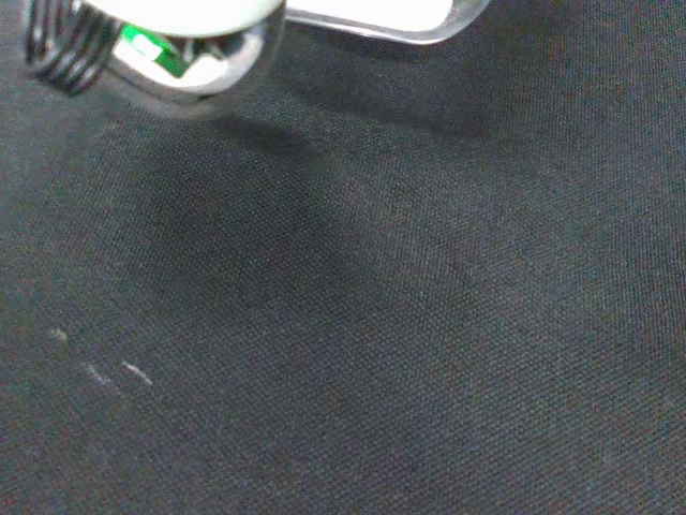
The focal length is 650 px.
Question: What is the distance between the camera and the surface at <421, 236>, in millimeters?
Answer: Looks like 122 millimeters.

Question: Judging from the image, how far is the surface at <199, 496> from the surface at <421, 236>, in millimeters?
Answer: Somewhere around 59 millimeters.

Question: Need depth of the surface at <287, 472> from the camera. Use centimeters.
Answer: It's about 10.1 centimeters away.

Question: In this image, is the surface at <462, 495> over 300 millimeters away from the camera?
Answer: No.

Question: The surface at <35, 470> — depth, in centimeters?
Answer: I'd say 9.9 centimeters.

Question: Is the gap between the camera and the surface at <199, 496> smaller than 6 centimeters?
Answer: No.

